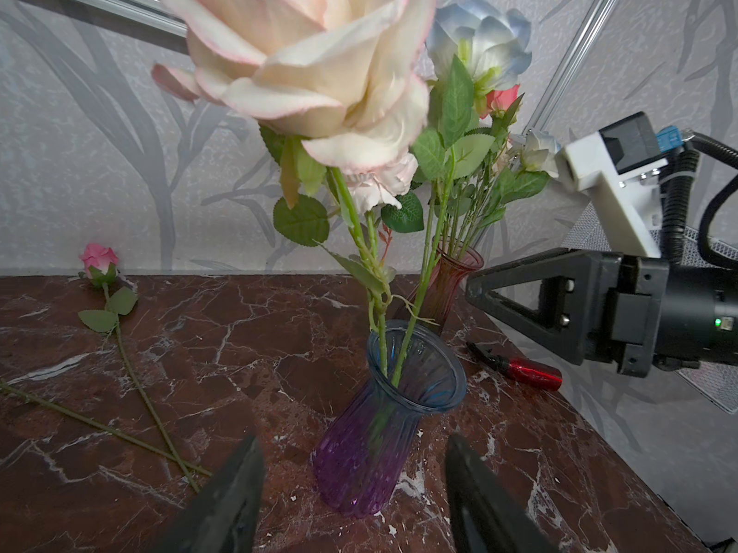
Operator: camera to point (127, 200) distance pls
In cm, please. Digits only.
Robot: 51.0
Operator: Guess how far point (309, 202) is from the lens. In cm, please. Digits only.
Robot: 18.2
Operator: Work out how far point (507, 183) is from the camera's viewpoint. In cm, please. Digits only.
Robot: 54.2
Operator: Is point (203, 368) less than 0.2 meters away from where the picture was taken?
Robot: nope
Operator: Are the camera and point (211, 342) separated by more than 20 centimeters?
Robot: yep
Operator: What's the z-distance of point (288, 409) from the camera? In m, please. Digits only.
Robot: 0.456
